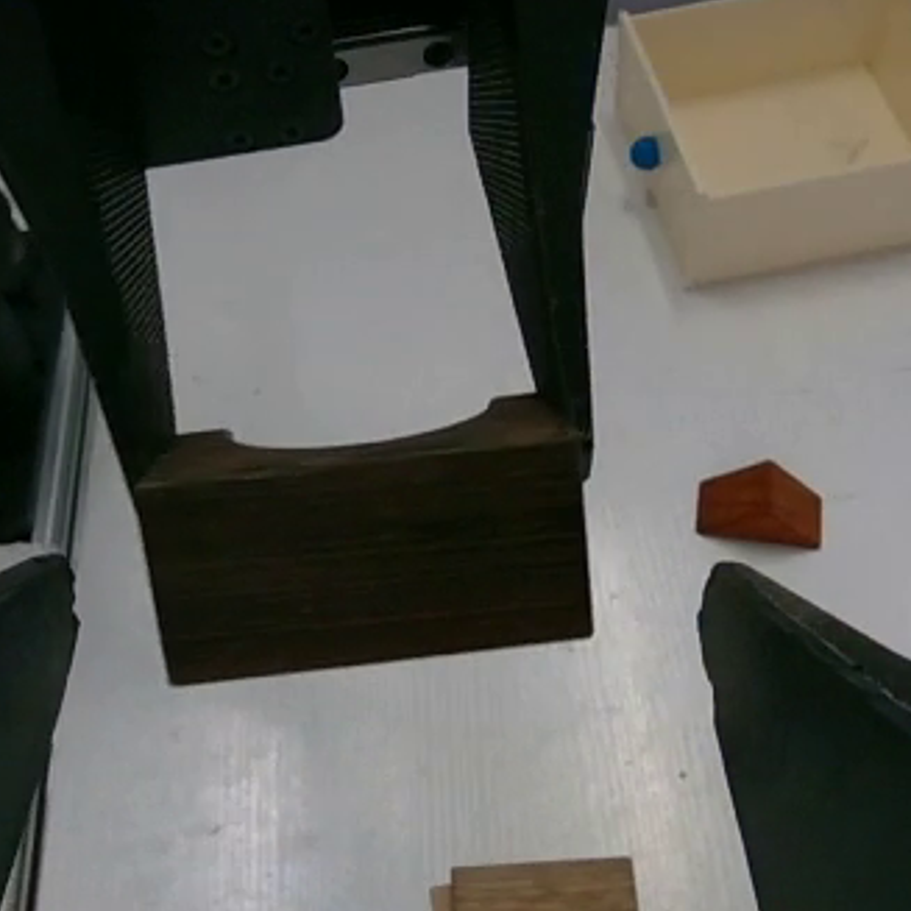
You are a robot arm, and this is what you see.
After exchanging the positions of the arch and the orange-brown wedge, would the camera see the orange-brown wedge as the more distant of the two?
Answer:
No
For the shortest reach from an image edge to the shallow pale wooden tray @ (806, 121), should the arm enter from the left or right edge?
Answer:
Right
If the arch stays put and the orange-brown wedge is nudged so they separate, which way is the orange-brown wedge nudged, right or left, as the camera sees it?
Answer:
Right
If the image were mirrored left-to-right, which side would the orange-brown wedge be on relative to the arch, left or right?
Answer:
Left
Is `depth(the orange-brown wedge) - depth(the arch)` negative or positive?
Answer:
Positive
